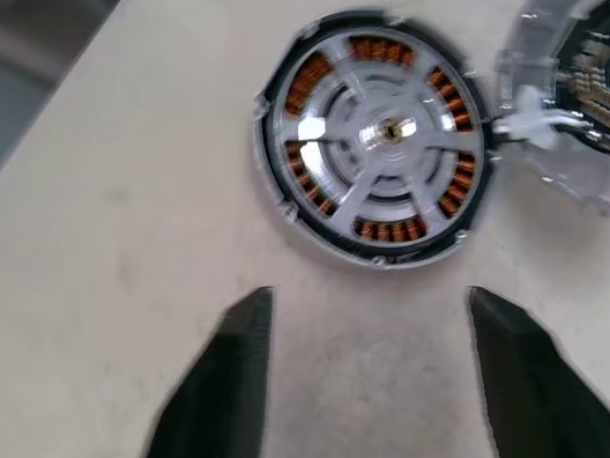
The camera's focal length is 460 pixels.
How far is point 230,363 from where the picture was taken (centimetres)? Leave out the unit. 7.5
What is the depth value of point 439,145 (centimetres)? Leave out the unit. 16.3
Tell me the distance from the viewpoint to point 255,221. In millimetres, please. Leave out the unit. 167
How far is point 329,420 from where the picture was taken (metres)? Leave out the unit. 0.160
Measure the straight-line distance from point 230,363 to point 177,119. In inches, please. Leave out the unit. 4.7
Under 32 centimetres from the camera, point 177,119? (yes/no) yes
